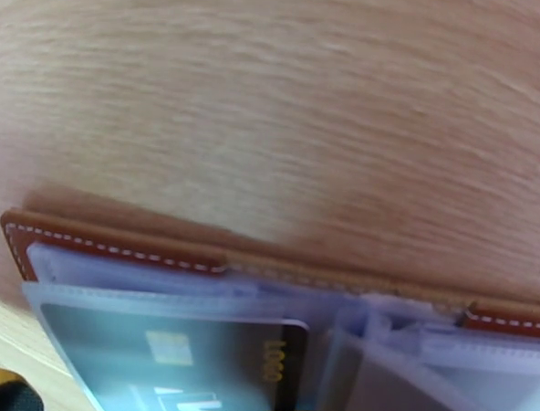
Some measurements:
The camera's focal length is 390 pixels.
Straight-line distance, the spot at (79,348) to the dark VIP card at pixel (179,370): 1.0 inches.
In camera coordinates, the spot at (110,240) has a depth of 2.8 inches.
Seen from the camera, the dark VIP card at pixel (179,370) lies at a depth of 3.0 inches.
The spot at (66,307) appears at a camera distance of 2.7 inches.
